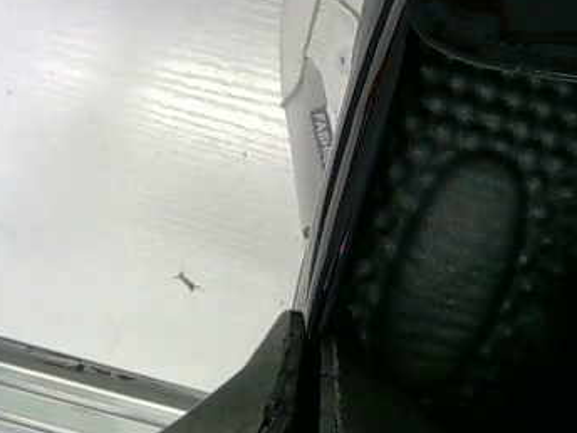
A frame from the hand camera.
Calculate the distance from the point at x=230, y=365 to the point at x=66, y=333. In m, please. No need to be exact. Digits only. 0.10
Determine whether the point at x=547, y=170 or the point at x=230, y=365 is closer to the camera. point at x=547, y=170
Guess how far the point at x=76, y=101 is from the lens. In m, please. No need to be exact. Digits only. 0.33
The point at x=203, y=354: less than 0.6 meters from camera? yes
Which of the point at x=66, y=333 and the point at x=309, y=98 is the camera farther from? point at x=66, y=333
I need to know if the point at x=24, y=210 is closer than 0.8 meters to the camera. yes
